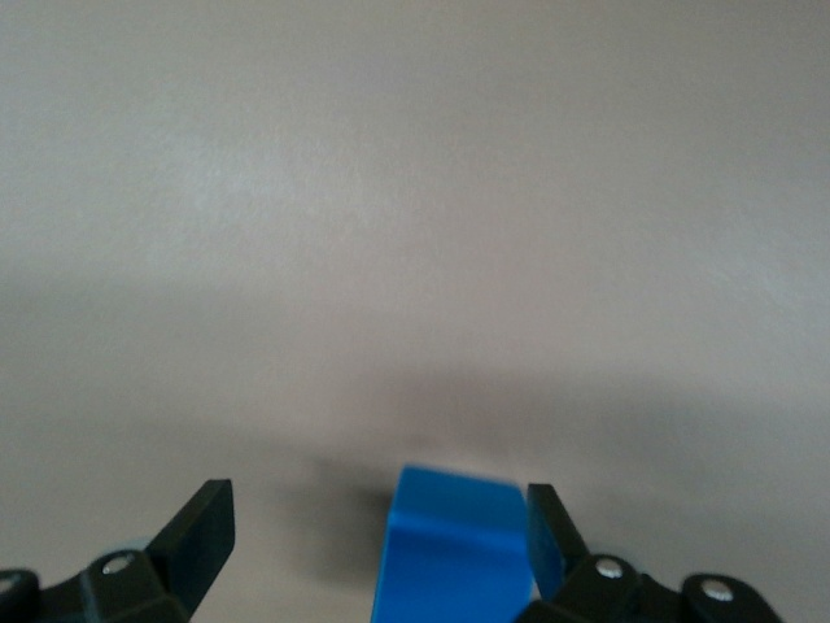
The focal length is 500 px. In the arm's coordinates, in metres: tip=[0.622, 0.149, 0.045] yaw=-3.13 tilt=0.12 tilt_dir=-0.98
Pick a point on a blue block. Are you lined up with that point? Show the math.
Blue block: at (455, 544)
Going straight down, the gripper lands at: (399, 454)
Gap right in the image ≈ 0.023 m
Gap up in the image ≈ -0.016 m
Image right, in the arm's axes = (cos(yaw), sin(yaw)) = (cos(-3.13), sin(-3.13)) = (-1.000, -0.012)
Image up, in the arm's axes = (-sin(yaw), cos(yaw)) = (0.012, -1.000)
Move = gap right × image right + gap up × image up = 0.023 × (-1.000, -0.012) + (-0.016) × (0.012, -1.000) = (-0.023, 0.016) m
New position = tip + move = (0.622, 0.149) + (-0.023, 0.016) = (0.599, 0.165) m
Length of the move = √((-0.023)² + 0.016²) = 0.028 m
Lined up (within 0.02 m)? 0.028 ≥ 0.02, so no
